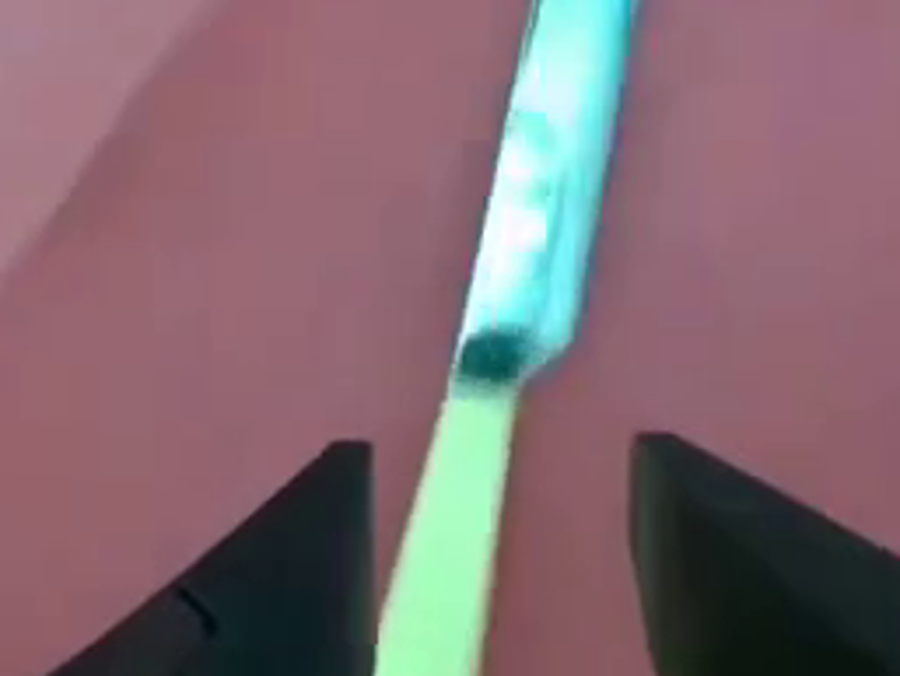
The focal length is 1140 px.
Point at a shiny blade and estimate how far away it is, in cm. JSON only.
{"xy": [530, 267], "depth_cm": 16.0}
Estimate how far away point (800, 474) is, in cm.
15.9
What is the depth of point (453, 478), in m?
0.162
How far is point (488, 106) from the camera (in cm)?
17.1
